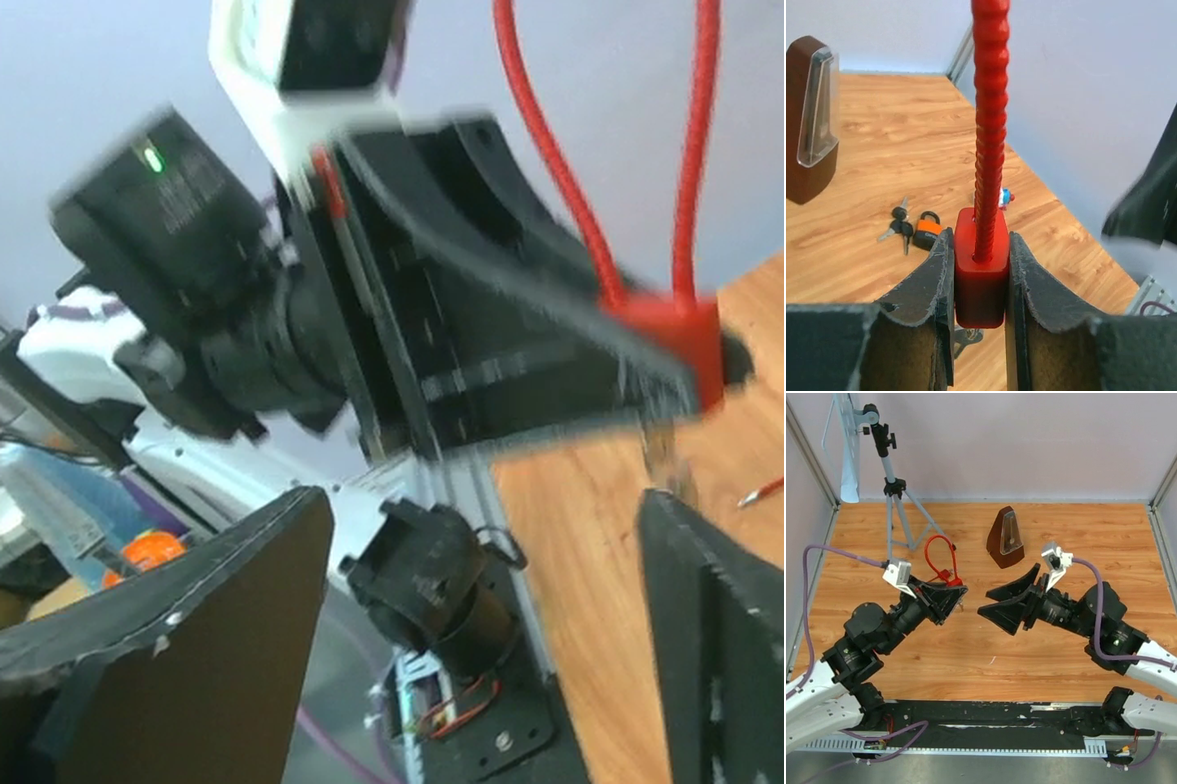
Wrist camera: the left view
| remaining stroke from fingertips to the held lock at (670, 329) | 5.6 cm |
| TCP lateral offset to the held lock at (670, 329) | right 4.6 cm |
